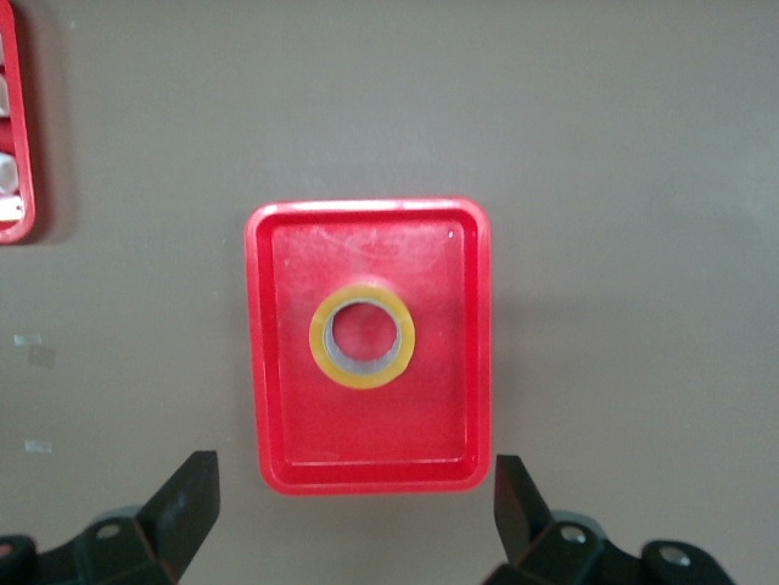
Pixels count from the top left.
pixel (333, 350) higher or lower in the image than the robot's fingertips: higher
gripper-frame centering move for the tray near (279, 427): left by 11.8 centimeters; down by 14.0 centimeters
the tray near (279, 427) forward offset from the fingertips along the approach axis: 37.5 centimeters
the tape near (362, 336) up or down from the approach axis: down
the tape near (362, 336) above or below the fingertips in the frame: above
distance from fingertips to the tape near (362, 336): 38.5 centimeters
